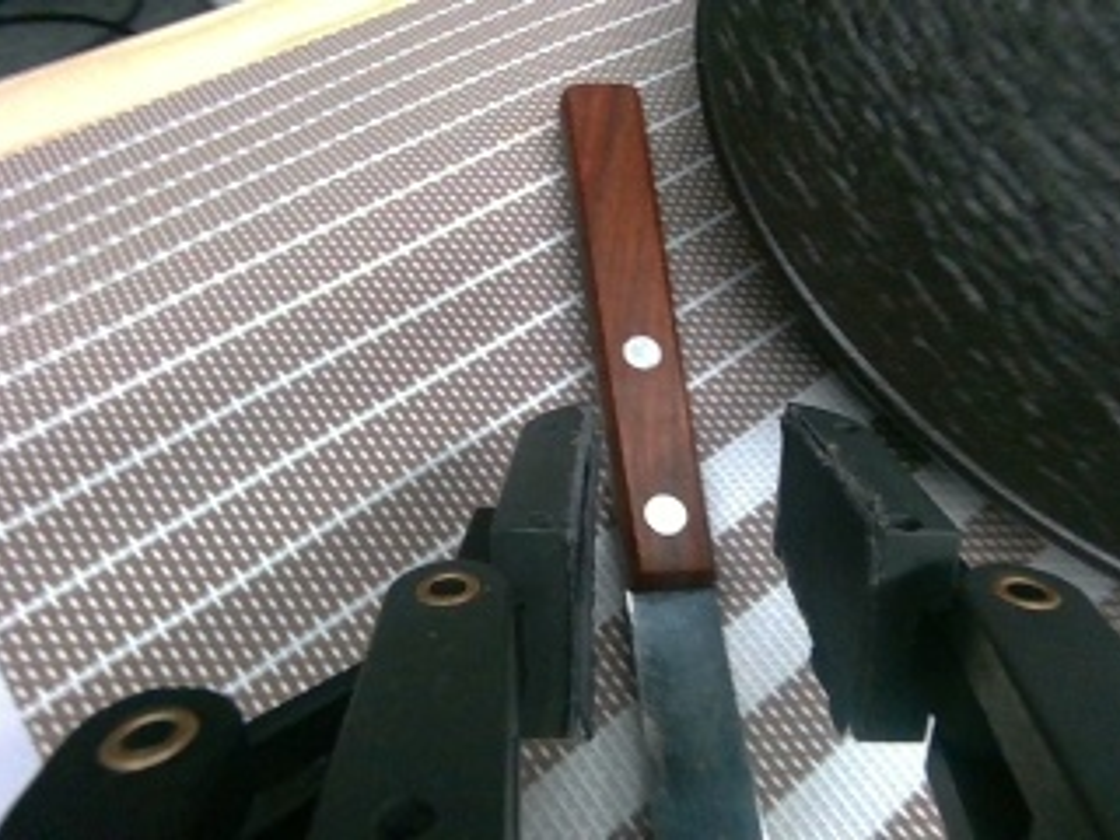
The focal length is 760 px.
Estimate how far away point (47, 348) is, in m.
0.123
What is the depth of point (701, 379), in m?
0.132
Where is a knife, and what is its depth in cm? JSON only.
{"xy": [701, 803], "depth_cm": 10.1}
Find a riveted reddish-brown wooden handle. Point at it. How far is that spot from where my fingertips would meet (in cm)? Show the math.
Where the fingertips would meet: pixel (687, 470), depth ≈ 11.4 cm
Riveted reddish-brown wooden handle: pixel (631, 292), depth ≈ 12.9 cm
Forward = object depth − fingertip depth = 12.9 − 11.4 = 1.5 cm
Right of the fingertips ≈ -0.8 cm
Down from the fingertips ≈ -2.9 cm
Total distance = √(forward² + right² + down²) = √(1.5² + (-0.8)² + (-2.9)²) = 3.4 cm
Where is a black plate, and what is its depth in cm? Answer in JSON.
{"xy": [1048, 183], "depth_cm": 14.9}
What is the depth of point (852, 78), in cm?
14.8
